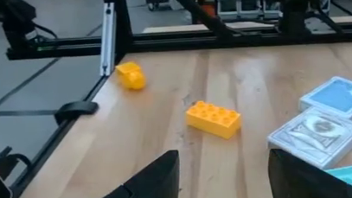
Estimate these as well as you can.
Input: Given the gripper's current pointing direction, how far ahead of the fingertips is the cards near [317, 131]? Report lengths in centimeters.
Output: The cards near [317, 131]: 18.1 centimeters.
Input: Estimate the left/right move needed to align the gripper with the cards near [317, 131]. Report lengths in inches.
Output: Looks like 4.7 inches to the right.
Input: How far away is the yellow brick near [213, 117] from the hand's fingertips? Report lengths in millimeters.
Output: I'd put it at 229 millimeters.
